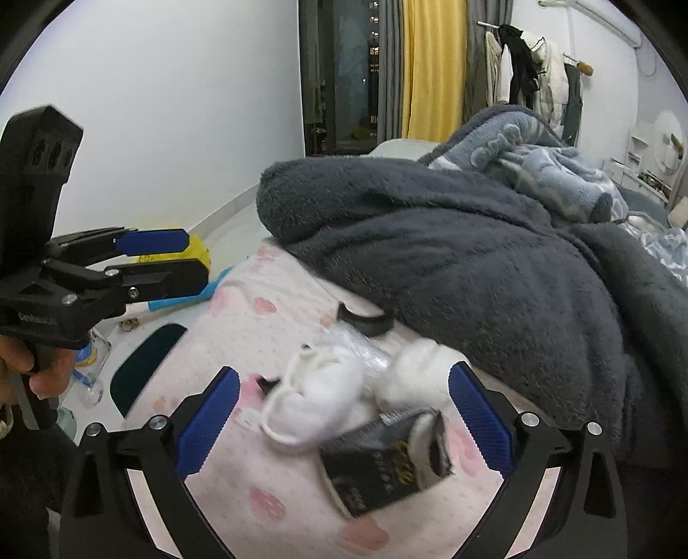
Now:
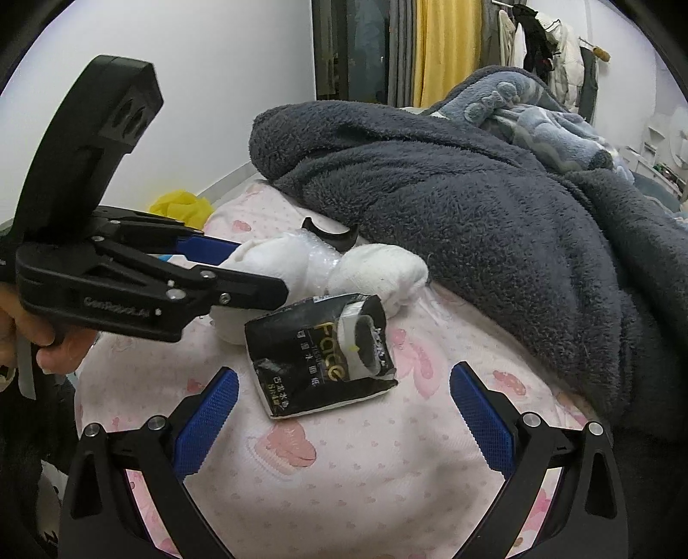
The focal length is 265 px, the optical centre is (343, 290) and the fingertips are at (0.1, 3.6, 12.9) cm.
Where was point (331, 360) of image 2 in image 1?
[401, 468]
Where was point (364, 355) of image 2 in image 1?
[434, 465]
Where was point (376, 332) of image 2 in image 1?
[441, 443]
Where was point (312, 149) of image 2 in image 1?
[334, 217]
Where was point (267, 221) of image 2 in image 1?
[293, 300]
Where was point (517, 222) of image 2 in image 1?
[544, 306]
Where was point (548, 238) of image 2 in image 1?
[569, 318]
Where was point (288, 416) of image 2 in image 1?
[362, 514]
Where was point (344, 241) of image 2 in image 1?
[377, 323]
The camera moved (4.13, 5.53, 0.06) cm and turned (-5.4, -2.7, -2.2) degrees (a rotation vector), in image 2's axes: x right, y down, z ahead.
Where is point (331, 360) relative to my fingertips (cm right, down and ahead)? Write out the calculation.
In image 1: (401, 468)
Lens distortion: too large to triangulate
Depth ≈ 12.8 cm
Right of the camera = (x - centre x) * depth / focal length = (331 - 343) * 12.8 / 265 = -0.6 cm
Down from the camera = (y - centre y) * depth / focal length = (360 - 290) * 12.8 / 265 = 3.4 cm
Offset = (right, down, depth) - fingertips = (-0.6, 3.4, 12.8) - (0.1, 3.6, 12.9) = (-0.7, -0.2, -0.1) cm
If I closed now, would that point be between the fingertips? yes
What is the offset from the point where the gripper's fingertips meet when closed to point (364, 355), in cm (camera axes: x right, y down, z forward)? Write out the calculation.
In image 1: (434, 465)
Lens distortion: too large to triangulate
Depth ≈ 12.1 cm
Right of the camera = (x - centre x) * depth / focal length = (364 - 343) * 12.1 / 265 = 1.0 cm
Down from the camera = (y - centre y) * depth / focal length = (355 - 290) * 12.1 / 265 = 3.0 cm
Offset = (right, down, depth) - fingertips = (1.0, 3.0, 12.1) - (0.1, 3.6, 12.9) = (0.9, -0.6, -0.8) cm
If I closed now, would that point be between the fingertips? yes
